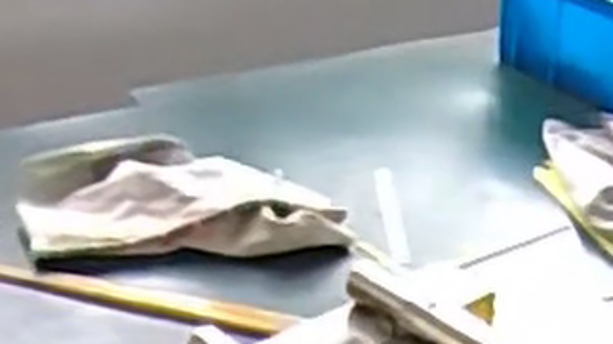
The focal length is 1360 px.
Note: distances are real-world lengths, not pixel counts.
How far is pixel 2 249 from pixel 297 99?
0.258m

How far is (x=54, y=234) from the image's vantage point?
0.727m

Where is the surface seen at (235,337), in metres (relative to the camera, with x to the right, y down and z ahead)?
(-0.033, 0.076, 0.635)

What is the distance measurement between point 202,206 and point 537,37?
11.98 inches

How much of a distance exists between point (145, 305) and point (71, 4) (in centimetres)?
64.9

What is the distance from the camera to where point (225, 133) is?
2.913ft

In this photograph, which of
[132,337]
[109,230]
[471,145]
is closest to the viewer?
[132,337]

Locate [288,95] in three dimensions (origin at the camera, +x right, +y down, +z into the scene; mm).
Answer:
(-12, -51, 917)

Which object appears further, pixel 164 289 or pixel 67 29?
pixel 67 29

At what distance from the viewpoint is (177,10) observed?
1292 millimetres

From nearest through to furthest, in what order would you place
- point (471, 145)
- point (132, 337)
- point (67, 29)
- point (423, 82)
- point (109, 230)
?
point (132, 337) < point (109, 230) < point (471, 145) < point (423, 82) < point (67, 29)

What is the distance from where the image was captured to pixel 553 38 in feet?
2.999

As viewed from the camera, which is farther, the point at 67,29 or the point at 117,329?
the point at 67,29

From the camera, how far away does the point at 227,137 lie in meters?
0.887

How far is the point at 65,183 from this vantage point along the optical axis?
0.762 metres

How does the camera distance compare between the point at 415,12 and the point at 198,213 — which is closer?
the point at 198,213

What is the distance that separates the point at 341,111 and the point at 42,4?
46.9 cm

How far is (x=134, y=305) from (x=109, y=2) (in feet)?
2.094

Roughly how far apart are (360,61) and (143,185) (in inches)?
11.25

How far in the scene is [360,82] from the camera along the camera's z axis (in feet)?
3.123

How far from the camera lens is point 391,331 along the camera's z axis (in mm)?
624

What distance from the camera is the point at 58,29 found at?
1.281 metres

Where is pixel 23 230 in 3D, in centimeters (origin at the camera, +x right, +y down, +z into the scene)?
(-14.7, 3.1, 72.6)
